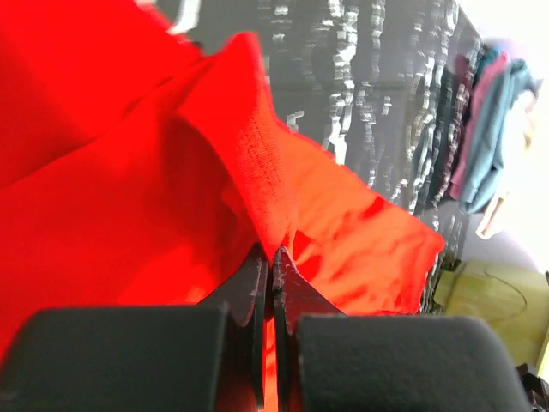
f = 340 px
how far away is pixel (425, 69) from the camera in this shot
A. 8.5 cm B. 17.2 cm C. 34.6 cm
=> C
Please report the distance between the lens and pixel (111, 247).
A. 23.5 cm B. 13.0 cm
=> B
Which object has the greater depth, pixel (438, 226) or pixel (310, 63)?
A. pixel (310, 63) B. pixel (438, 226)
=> B
